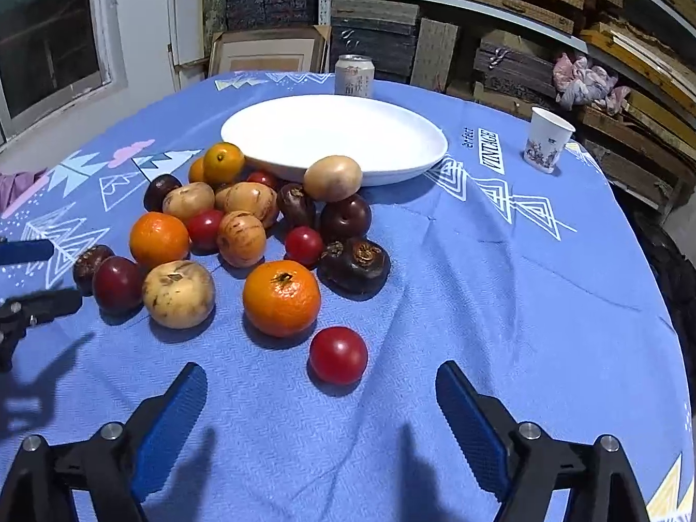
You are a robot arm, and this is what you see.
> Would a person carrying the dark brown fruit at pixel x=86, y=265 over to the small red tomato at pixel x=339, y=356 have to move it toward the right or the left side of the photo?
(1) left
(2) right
(2) right
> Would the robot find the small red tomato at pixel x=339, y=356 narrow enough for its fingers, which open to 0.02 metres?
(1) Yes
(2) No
(2) No
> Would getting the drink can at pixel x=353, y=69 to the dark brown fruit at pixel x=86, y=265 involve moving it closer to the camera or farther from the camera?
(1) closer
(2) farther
(1) closer
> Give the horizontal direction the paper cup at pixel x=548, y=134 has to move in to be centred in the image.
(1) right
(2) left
(2) left
